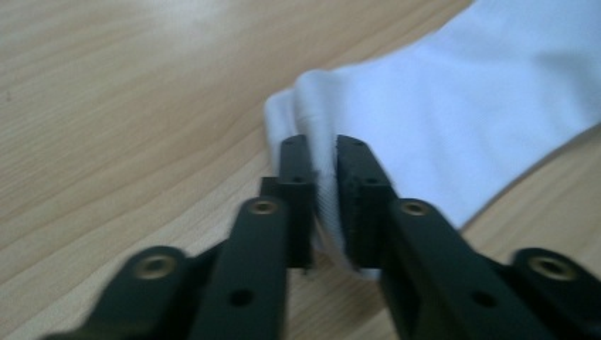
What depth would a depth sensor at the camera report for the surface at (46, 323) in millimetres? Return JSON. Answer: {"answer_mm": 115}
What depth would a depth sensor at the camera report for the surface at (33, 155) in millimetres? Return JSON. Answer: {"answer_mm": 145}
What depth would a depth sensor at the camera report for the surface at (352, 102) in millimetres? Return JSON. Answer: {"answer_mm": 147}
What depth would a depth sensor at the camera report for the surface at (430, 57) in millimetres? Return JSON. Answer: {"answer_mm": 163}
